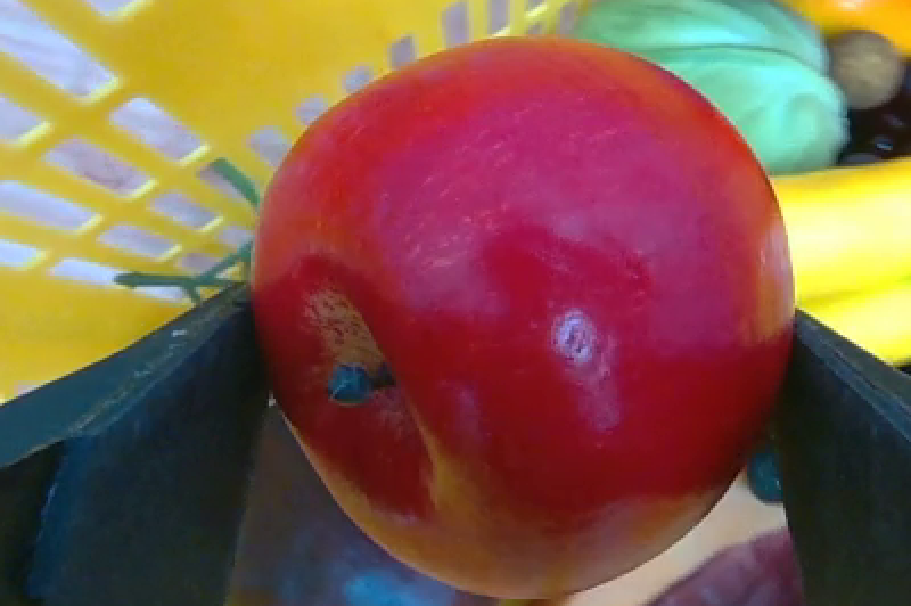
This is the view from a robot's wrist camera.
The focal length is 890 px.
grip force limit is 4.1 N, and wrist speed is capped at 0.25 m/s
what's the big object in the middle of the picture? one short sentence it's a shiny red apple, possibly a fake one.
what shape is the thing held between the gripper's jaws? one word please round
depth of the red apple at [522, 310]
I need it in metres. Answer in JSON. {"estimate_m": 0.100}
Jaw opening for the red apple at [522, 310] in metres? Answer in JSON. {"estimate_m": 0.074}
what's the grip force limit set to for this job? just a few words 4.1 N
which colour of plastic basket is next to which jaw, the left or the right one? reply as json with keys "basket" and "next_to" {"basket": "yellow", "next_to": "left jaw"}
